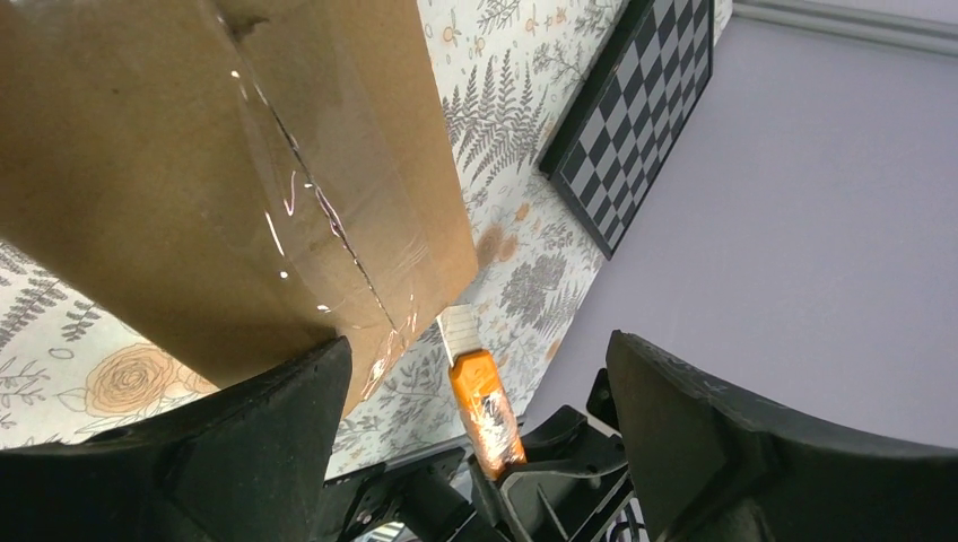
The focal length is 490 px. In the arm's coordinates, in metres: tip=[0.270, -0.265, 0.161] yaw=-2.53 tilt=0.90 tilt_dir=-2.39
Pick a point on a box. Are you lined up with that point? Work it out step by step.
Box: at (231, 181)
Where the gripper would land, going straight down: (405, 293)
Error right in the image ~ -0.039 m
Error up in the image ~ 0.064 m
Image right, in the arm's axes = (cos(yaw), sin(yaw)) = (cos(-2.53), sin(-2.53)) = (-0.819, -0.574)
Image up, in the arm's axes = (-sin(yaw), cos(yaw)) = (0.574, -0.819)
Move = error right * image right + error up * image up = -0.039 * (-0.819, -0.574) + 0.064 * (0.574, -0.819) = (0.069, -0.030) m
Target = tip + move = (0.270, -0.265) + (0.069, -0.030) = (0.339, -0.295) m
Length of the move = sqrt(0.069**2 + (-0.030)**2) = 0.075 m
Lined up (within 0.02 m)? 0.075 >= 0.02, so no
